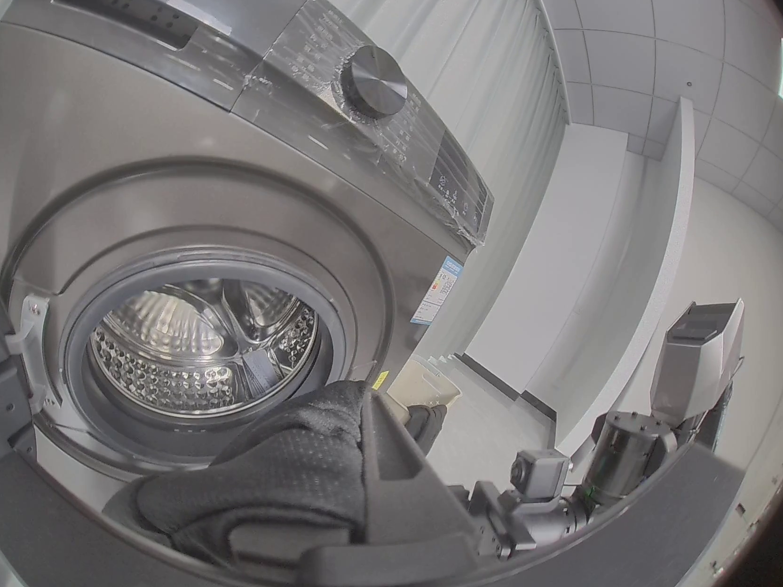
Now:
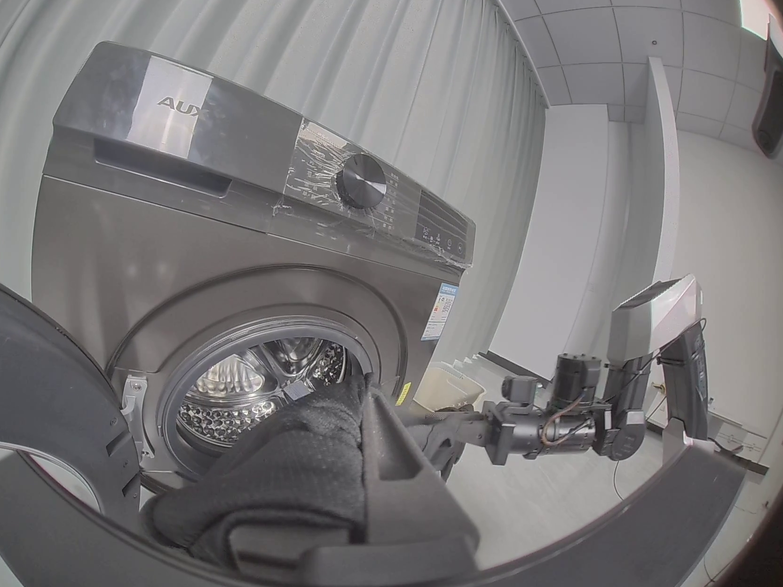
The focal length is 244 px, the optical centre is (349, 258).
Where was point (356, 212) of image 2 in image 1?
[361, 119]
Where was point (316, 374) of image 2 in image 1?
[282, 345]
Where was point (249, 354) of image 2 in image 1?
[208, 310]
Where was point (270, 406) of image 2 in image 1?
[225, 373]
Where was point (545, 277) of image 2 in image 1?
[534, 291]
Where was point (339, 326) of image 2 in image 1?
[311, 279]
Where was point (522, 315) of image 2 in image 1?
[504, 323]
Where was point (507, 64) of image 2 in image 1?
[538, 69]
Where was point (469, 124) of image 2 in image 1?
[490, 116]
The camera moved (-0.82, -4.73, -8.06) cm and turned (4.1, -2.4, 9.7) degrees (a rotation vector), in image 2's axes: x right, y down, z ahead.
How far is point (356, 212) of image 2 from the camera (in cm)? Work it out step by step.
In image 1: (361, 119)
Lens distortion: too large to triangulate
Estimated depth ≈ 26.7 cm
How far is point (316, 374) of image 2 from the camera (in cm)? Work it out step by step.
In image 1: (282, 345)
Lens distortion: small
With the camera's turn undone = (282, 345) rotated by (-4.1, 2.4, -9.7) degrees = (308, 374)
Shift in x = 308 − 316 = -8 px, too small to triangulate
Estimated depth ≈ 64.2 cm
